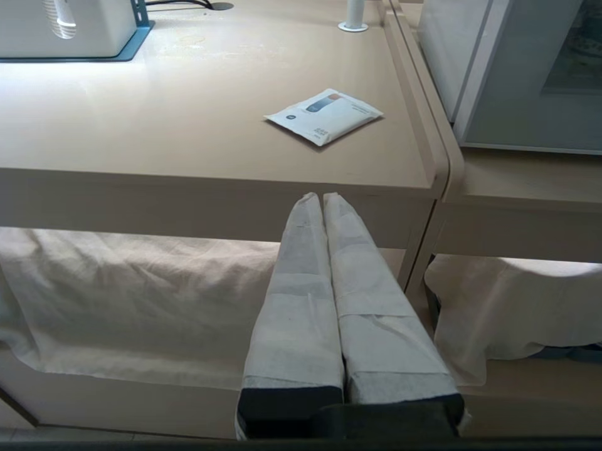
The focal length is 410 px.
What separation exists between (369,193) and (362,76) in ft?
0.885

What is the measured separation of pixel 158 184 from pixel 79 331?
0.539 m

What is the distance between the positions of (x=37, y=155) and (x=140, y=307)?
0.404 meters

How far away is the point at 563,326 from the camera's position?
764 mm

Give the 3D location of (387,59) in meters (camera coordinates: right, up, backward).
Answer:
(0.142, 0.275, -0.682)

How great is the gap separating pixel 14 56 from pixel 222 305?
21.44 inches

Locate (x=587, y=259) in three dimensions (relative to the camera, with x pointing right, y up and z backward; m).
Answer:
(0.347, -0.042, -0.504)

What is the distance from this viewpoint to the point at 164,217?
486mm

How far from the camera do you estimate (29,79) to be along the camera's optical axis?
0.604 metres

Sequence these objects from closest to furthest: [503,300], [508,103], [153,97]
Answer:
1. [508,103]
2. [153,97]
3. [503,300]

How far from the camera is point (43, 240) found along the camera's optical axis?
77.8 centimetres

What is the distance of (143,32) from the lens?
74.3cm

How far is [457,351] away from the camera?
809mm

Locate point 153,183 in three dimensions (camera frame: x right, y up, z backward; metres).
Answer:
(-0.164, 0.046, -0.447)

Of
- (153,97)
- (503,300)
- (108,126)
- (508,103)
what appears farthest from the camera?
(503,300)

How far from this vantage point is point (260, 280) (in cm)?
73.7

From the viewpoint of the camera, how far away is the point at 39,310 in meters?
0.798

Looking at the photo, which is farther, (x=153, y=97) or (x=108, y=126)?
(x=153, y=97)

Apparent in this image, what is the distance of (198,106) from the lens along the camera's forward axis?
1.811ft

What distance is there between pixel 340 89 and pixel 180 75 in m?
0.245

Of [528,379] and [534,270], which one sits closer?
[534,270]

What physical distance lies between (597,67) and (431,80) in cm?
20.5
